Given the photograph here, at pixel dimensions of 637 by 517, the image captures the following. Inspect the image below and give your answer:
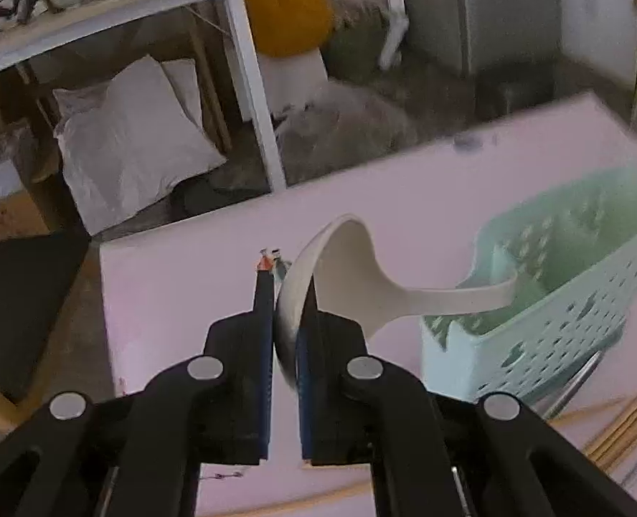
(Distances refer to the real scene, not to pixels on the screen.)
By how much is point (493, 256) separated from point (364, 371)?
190mm

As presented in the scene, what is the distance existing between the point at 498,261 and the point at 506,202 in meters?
0.243

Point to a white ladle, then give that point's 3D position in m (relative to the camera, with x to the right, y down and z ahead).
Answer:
(356, 271), at (0.013, 0.004, 0.150)

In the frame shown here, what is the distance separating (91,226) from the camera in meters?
1.313

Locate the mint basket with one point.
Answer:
[570, 293]

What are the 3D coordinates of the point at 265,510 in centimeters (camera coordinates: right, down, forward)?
(-3.2, 17.7, 26.7)

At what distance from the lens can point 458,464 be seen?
75mm

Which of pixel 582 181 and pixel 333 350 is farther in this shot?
pixel 582 181

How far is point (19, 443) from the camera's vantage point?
5.8 cm

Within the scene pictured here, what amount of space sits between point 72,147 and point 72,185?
0.125 meters

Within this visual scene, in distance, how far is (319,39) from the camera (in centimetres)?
157.2

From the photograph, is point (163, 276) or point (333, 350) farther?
point (163, 276)

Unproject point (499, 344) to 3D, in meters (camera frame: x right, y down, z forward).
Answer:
(0.085, 0.043, 0.195)

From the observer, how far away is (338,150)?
1.332 metres

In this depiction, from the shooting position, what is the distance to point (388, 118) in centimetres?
136.8

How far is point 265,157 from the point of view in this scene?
1007mm

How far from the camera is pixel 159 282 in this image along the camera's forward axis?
1.474 ft

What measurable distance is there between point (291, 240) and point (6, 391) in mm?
402

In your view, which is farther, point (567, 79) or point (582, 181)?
point (567, 79)
